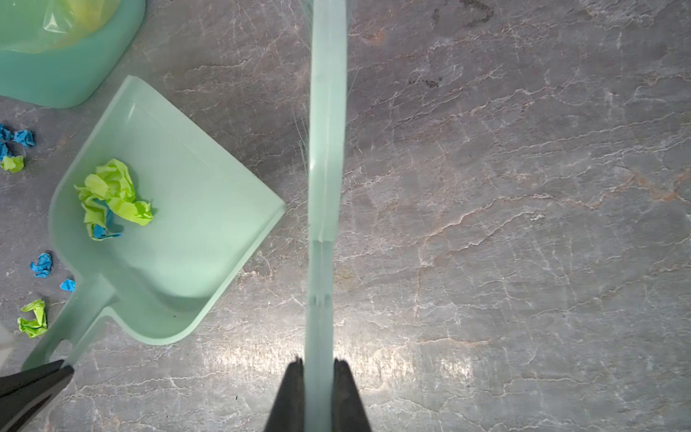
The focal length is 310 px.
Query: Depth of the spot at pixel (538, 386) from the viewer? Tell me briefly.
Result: The camera is 273 mm from the spot at pixel (538, 386).
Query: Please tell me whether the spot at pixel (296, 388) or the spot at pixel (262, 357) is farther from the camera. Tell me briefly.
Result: The farther one is the spot at pixel (262, 357).
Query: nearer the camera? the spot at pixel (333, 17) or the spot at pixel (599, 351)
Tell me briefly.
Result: It's the spot at pixel (333, 17).
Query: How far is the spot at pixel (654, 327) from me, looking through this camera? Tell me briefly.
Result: Roughly 262 mm from the viewpoint.
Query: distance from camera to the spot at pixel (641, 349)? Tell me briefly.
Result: It's roughly 263 mm from the lens.
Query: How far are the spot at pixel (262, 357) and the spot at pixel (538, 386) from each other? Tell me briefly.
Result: Around 239 mm.
